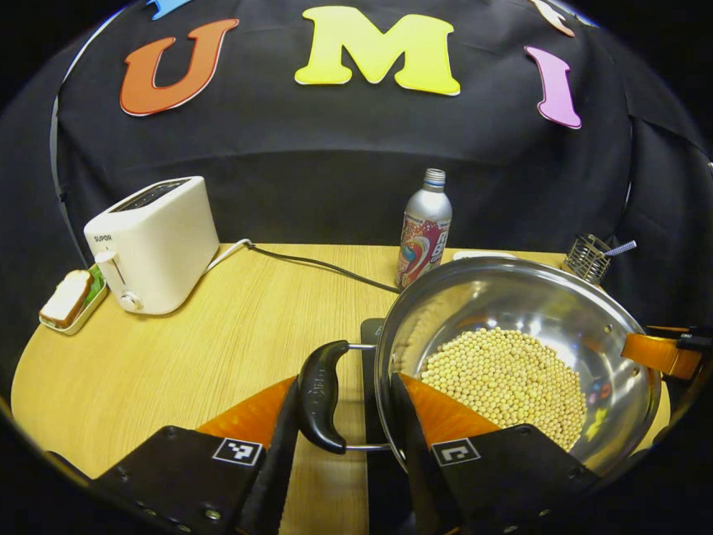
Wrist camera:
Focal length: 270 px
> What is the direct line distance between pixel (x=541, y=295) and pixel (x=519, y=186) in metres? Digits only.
0.453
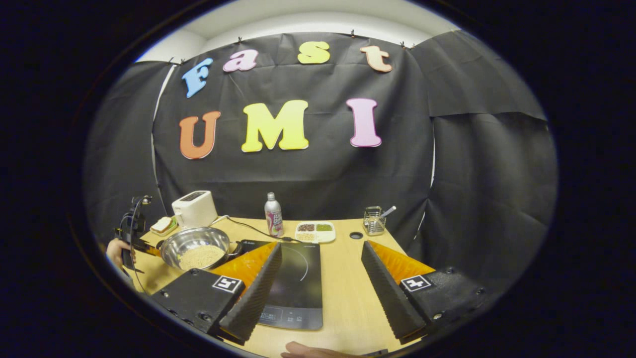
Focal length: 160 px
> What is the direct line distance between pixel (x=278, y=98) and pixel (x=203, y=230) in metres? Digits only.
0.815
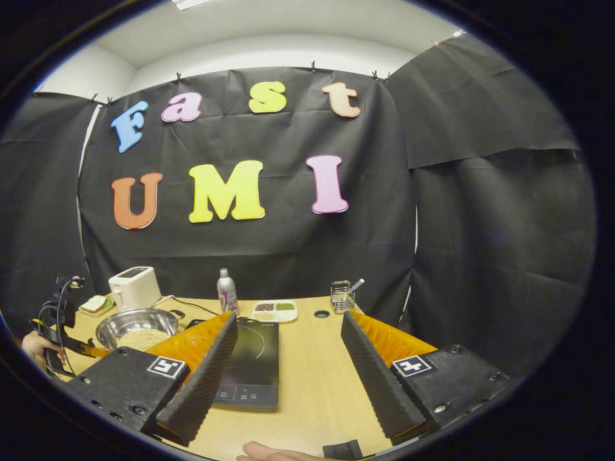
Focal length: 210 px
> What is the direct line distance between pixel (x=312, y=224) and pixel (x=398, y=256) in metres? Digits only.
0.465
